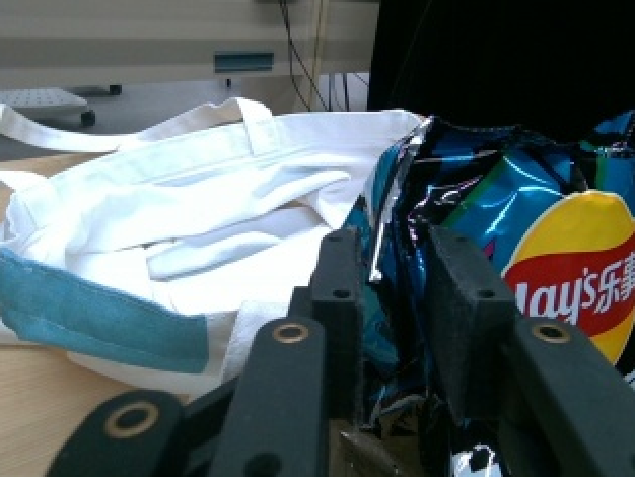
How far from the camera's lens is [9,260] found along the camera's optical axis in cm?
18.1

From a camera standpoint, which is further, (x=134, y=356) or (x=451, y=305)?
(x=134, y=356)

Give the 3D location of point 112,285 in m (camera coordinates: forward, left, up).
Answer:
(0.300, 0.135, -0.031)

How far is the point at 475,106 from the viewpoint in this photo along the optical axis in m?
1.441

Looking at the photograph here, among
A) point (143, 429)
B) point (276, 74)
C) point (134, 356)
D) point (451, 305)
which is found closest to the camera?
point (143, 429)

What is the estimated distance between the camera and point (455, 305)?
0.082 m

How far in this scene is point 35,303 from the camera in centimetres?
18.1

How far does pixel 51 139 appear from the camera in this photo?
0.422 metres

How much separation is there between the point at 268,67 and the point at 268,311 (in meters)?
1.501

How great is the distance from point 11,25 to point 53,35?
0.089 metres

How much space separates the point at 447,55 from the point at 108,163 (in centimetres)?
136.7

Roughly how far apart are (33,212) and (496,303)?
0.282 metres

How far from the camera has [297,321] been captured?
75 millimetres

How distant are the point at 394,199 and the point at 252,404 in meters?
0.074

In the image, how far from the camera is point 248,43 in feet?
4.759

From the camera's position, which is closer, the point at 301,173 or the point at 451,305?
the point at 451,305

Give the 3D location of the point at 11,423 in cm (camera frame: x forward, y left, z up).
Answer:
(24.0, 16.0, -9.7)

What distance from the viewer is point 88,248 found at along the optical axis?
30.9 centimetres

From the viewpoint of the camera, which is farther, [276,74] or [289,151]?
[276,74]

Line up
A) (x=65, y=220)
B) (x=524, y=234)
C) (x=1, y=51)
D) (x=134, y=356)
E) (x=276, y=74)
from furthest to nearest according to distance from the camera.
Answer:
(x=276, y=74) → (x=1, y=51) → (x=65, y=220) → (x=134, y=356) → (x=524, y=234)

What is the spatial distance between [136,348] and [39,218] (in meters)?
0.146

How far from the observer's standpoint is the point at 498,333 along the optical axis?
0.245ft

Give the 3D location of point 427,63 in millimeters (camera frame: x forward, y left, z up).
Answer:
(1429, -362, 576)
